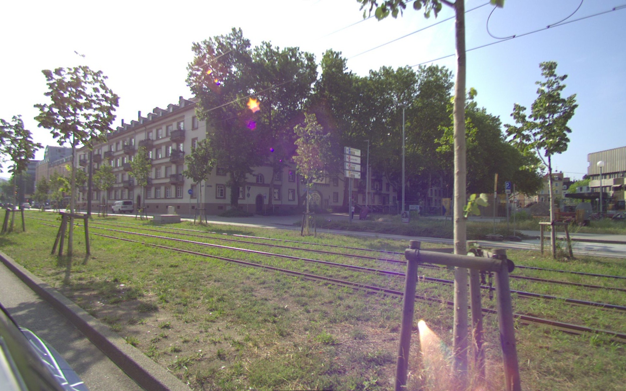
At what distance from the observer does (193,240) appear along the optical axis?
13.5 meters

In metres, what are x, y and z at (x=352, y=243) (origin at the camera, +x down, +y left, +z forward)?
(1.88, -1.76, 12.83)

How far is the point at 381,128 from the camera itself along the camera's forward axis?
4990 cm

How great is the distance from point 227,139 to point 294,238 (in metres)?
28.5

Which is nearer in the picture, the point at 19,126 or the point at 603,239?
the point at 19,126

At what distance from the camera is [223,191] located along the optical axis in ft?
150

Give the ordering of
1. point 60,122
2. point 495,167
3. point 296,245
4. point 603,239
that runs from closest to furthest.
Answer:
point 60,122
point 296,245
point 603,239
point 495,167

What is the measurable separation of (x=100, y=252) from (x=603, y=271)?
13.1m

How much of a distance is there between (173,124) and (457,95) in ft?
174

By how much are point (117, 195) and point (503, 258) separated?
7165 centimetres

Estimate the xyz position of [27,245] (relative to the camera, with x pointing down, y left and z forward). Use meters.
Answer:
(1.59, 9.06, 10.49)

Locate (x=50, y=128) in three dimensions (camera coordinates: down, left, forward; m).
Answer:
(-1.69, 6.79, 8.58)

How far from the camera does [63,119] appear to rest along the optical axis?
8332mm

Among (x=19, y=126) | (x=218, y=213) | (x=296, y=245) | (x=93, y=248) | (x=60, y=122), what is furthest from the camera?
(x=218, y=213)

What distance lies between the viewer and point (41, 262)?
7.45 meters

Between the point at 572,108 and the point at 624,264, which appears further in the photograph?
the point at 572,108

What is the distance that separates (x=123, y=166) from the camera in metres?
63.1

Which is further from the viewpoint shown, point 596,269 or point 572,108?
point 572,108

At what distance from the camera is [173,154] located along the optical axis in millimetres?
48738

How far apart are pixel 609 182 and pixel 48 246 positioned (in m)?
107

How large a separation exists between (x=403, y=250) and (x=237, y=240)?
6514 millimetres

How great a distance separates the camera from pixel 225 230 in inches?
747

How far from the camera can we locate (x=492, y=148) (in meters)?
68.7
